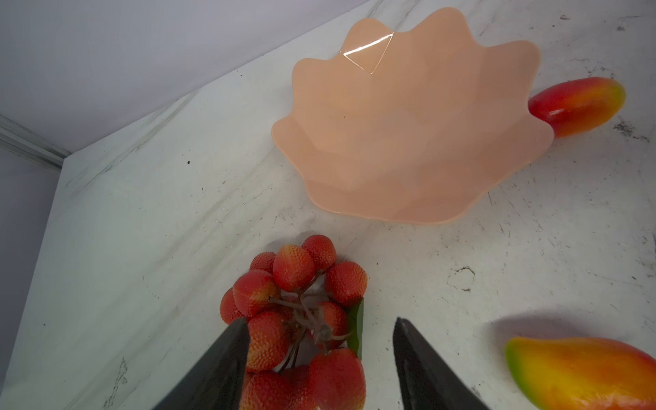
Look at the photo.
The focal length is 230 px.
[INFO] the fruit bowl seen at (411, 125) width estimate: 23.6cm
